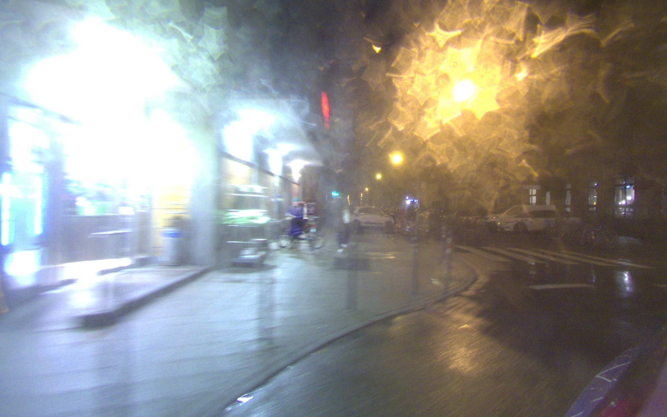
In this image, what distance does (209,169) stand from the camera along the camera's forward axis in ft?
22.7

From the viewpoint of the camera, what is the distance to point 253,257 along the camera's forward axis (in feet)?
24.6

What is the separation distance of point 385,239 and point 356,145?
18418 mm

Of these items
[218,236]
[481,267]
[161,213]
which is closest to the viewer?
[161,213]

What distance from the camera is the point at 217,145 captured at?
7.07 meters

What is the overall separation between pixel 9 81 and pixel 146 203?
10.2 ft

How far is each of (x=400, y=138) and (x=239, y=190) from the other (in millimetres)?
74731

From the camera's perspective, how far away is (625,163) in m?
21.7

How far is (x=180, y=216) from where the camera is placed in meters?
6.90

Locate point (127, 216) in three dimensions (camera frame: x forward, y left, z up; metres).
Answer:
(6.42, 3.85, -0.14)

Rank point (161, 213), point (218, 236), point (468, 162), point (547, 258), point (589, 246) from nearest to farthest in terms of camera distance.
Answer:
point (161, 213), point (218, 236), point (547, 258), point (589, 246), point (468, 162)

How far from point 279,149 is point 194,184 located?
637 cm

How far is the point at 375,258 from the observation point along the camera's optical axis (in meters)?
9.26

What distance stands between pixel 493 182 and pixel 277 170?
35.7m

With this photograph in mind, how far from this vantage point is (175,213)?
22.5ft

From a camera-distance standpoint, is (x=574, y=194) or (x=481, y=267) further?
(x=574, y=194)

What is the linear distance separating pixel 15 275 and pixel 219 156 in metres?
3.87

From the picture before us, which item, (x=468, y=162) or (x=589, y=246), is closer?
(x=589, y=246)

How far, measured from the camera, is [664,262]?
10.7 meters

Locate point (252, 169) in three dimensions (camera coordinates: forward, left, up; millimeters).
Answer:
(9782, 2308, 1080)

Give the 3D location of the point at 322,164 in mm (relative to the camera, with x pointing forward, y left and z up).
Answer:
(19169, 639, 2339)

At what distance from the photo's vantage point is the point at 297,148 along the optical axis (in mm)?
13687

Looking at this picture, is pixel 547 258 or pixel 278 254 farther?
pixel 547 258
